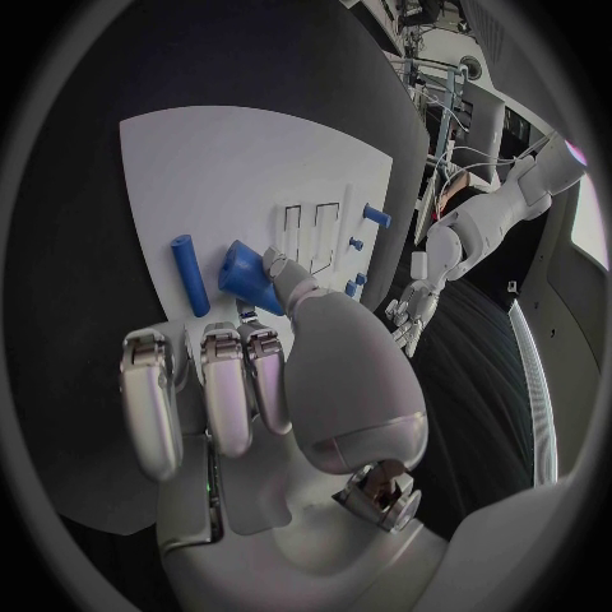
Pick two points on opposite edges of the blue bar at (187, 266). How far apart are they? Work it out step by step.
Real size ≈ 5.1 cm
Opposite edges: (179, 237), (201, 316)
Size in pixels = √((201 − 179)² + (316 − 237)²) = 82 px
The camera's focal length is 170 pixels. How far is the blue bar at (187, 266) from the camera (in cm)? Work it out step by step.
Depth = focal length × real size / size in pixels = 170 × 5.1 / 82 = 10.6 cm
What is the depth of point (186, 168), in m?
0.085
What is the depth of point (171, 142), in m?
0.070
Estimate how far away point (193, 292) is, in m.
0.111
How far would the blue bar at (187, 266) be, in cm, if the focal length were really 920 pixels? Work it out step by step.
Depth = focal length × real size / size in pixels = 920 × 5.1 / 82 = 57.2 cm
